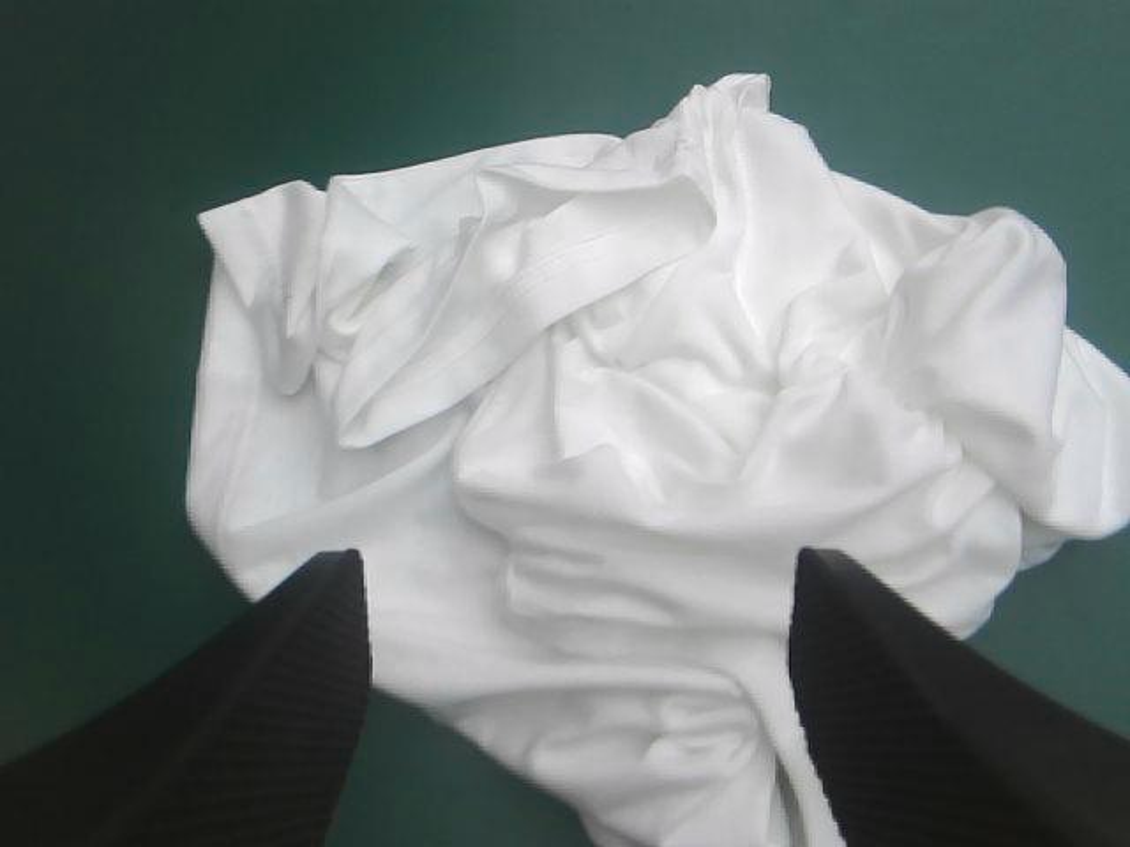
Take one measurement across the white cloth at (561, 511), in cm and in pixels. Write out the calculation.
Real size ≈ 24.6 cm
Edge pixels: (423, 705), (817, 154)
Apparent size = √((817 - 423)² + (705 - 154)²) = 677 px
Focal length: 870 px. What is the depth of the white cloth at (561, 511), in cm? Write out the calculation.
Distance = focal length · real size / apparent size = 870 · 24.6 / 677 = 31.6 cm
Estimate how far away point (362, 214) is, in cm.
35.9
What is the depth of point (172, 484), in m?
0.34
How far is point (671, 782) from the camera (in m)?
0.26
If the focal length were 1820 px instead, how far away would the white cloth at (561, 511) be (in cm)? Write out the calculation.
Distance = focal length · real size / apparent size = 1820 · 24.6 / 677 = 66.1 cm
